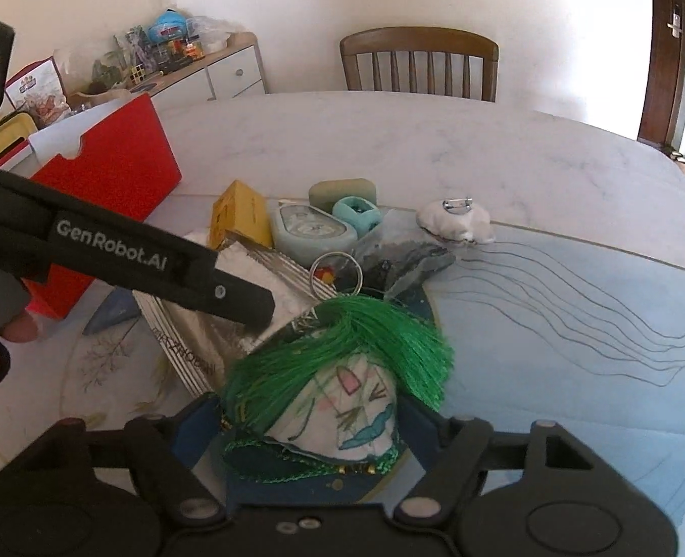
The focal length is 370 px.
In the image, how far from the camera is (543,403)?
0.17m

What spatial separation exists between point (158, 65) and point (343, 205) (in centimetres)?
108.2

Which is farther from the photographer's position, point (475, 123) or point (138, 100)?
point (475, 123)

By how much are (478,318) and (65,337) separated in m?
0.29

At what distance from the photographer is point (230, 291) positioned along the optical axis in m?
0.14

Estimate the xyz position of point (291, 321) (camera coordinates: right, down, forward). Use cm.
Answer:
(-2.2, 1.8, 15.9)

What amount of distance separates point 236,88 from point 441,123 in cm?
89.3

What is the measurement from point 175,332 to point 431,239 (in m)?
0.18

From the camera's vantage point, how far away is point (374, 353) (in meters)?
0.14

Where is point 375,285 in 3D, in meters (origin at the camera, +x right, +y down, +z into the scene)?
(0.018, 0.004, 0.206)

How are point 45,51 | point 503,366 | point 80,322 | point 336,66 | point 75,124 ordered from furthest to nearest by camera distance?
point 336,66 > point 45,51 > point 75,124 > point 80,322 > point 503,366

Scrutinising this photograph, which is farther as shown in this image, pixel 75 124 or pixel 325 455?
pixel 75 124

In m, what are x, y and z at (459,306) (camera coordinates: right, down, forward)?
(0.070, 0.016, 0.217)

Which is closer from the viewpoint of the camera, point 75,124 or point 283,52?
point 75,124

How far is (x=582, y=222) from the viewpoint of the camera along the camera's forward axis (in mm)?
262

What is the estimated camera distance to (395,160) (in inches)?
13.81

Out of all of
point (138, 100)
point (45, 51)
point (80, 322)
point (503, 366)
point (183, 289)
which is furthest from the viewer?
point (45, 51)

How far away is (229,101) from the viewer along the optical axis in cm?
58.6

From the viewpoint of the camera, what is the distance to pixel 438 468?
0.07 metres

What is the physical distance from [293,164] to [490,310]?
247 mm

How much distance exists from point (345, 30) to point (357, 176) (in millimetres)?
979

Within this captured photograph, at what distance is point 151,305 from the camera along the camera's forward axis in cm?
18.7

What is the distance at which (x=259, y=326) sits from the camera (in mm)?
158
